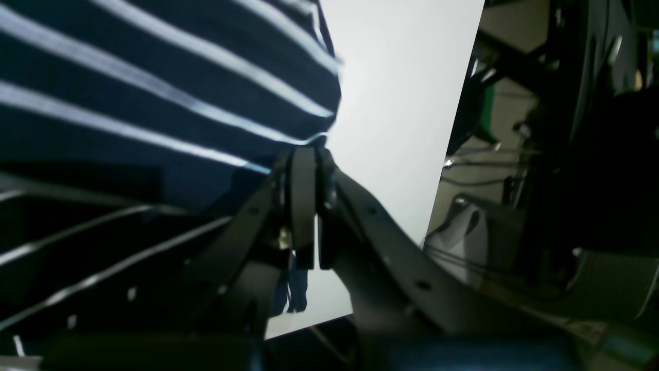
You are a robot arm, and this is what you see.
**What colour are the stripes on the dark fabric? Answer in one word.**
white

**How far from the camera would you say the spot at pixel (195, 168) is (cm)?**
15.7 cm.

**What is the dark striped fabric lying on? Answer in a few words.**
a white surface

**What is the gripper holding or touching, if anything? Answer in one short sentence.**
The gripper's tips are touching the edge of the striped cloth.

